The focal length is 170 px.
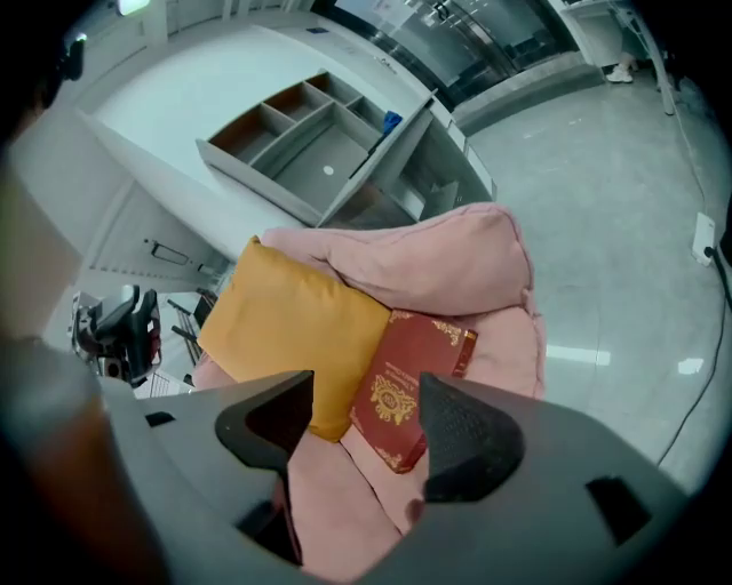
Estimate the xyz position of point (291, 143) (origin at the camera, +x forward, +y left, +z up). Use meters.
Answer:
(0.583, 0.331, 0.646)

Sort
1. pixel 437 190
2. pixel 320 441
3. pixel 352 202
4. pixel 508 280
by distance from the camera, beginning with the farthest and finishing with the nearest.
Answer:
pixel 437 190
pixel 352 202
pixel 320 441
pixel 508 280

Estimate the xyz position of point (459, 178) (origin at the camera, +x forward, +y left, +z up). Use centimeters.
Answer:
(77.7, -50.2, 61.1)

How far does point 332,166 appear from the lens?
0.740 m

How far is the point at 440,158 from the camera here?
717 mm

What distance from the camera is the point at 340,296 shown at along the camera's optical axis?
1.283 feet

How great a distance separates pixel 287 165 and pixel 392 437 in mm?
981

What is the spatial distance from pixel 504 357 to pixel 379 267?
0.830 ft

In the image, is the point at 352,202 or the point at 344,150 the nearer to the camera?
the point at 352,202

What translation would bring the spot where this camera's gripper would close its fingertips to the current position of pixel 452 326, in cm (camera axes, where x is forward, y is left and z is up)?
(15.1, -14.4, -0.3)

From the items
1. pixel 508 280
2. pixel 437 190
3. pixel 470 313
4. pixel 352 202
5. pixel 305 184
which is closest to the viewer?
pixel 508 280

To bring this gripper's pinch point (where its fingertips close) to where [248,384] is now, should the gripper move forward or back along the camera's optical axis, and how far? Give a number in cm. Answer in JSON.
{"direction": "back", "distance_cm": 5.1}

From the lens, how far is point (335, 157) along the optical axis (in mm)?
748

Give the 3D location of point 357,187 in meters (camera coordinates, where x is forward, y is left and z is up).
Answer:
(0.323, 0.019, 0.211)

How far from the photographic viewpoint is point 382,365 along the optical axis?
0.334 m

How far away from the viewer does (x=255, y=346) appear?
33.9cm

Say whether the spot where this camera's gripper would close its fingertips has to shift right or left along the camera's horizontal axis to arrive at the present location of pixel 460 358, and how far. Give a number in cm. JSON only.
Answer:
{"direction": "right", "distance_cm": 14.8}

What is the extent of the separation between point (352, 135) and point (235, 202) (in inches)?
27.80

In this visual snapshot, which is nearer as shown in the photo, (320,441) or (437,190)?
(320,441)

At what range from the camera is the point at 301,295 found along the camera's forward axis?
0.380 m

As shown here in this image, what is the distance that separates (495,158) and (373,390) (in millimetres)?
1787

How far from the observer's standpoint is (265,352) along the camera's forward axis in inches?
13.26

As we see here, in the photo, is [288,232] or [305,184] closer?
[288,232]

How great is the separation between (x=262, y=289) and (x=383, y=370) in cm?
32.9

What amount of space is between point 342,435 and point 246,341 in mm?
318

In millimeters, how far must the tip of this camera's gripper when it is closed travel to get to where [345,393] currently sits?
297

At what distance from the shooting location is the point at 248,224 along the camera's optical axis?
58.8cm
